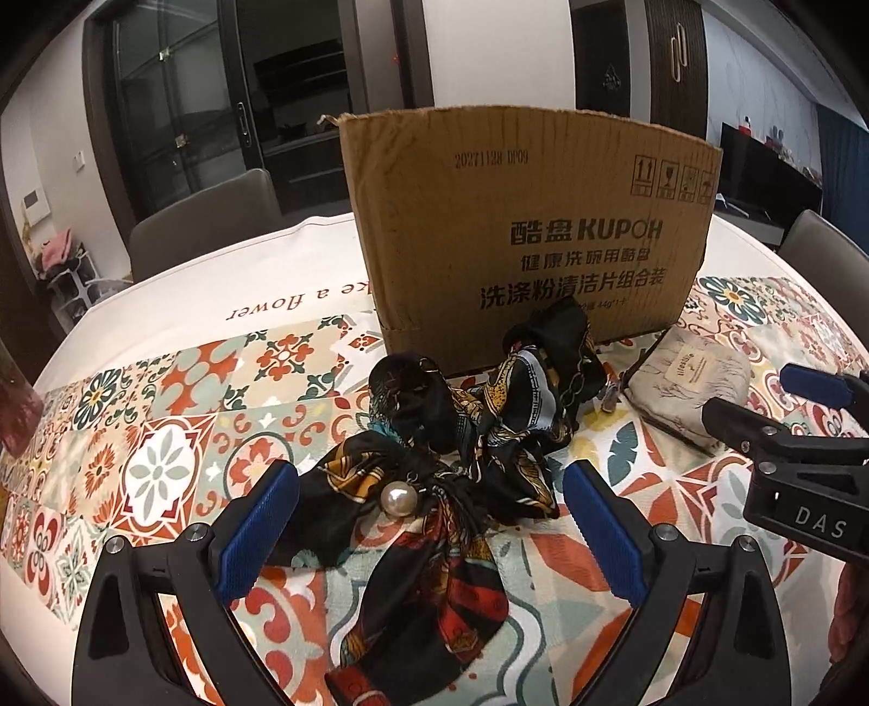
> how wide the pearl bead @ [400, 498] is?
About 1.7 cm, judging by the image.
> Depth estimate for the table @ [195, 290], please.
Looks like 36.7 cm.
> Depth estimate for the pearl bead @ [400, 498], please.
Roughly 13.9 cm from the viewpoint.
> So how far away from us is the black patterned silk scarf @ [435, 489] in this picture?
Roughly 13.9 cm from the viewpoint.
